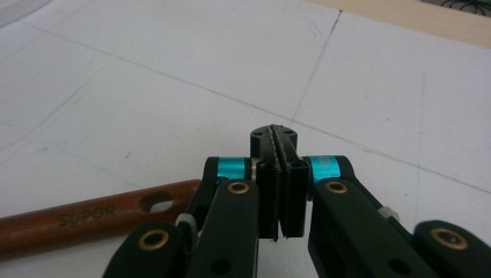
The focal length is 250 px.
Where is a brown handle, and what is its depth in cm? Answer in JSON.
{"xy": [46, 229], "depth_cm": 10.5}
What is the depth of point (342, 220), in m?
0.056
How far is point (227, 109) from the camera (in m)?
0.154
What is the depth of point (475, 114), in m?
0.156
